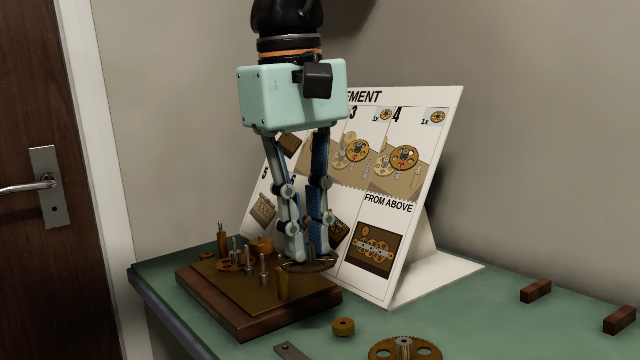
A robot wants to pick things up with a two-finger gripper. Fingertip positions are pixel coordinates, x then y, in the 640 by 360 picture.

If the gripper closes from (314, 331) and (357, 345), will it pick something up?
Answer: No

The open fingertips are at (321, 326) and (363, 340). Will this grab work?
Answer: Yes

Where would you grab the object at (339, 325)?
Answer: [[322, 333], [364, 330]]

